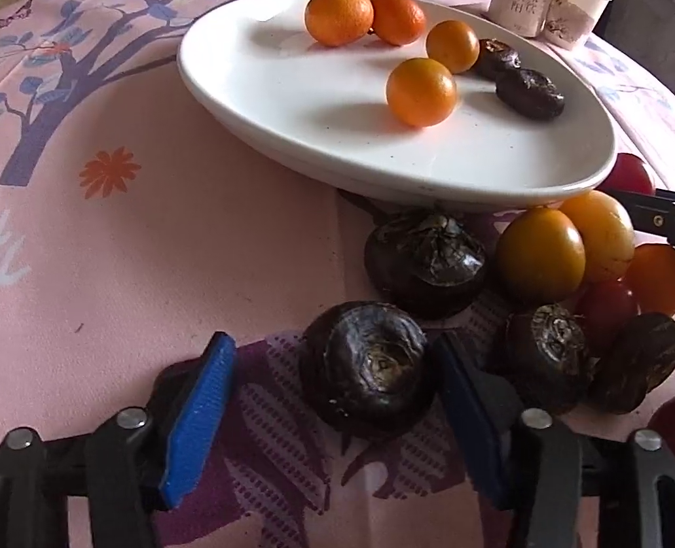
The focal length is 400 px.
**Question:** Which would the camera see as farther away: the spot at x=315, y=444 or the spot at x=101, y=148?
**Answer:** The spot at x=101, y=148

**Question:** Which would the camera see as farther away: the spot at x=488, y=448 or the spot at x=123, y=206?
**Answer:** The spot at x=123, y=206

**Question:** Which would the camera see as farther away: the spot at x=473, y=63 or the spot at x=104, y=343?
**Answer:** The spot at x=473, y=63

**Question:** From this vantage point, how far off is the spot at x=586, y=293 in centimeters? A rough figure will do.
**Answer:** Approximately 14 centimeters

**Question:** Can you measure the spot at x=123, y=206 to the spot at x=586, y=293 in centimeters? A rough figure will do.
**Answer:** Approximately 19 centimeters

